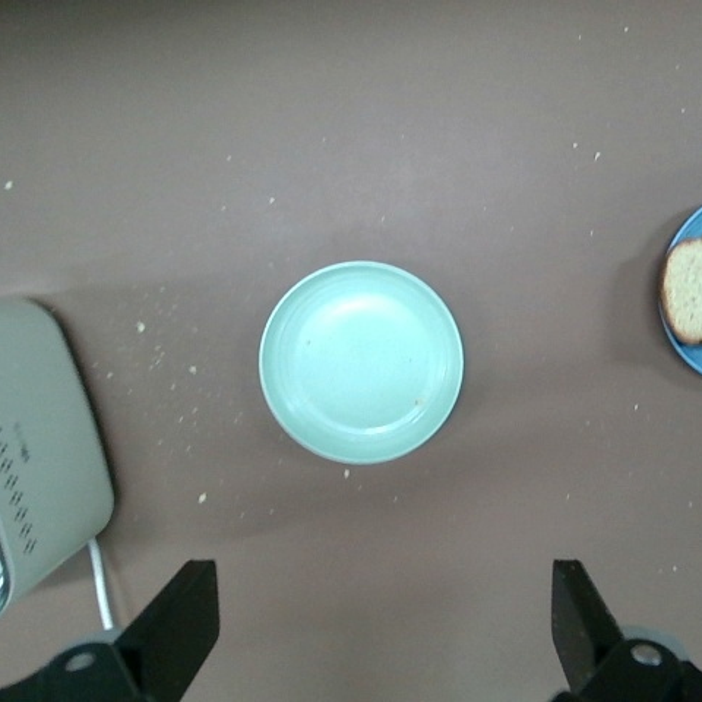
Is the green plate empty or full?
The green plate is empty apart from a few crumbs.
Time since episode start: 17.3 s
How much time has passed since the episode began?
17.3 seconds have passed since the episode began.
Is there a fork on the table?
No, none is visible.
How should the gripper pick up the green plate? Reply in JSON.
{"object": "green plate", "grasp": "pinch the rim", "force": "gentle", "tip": "keep it level while lifting"}
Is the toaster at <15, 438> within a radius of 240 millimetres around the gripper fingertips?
no
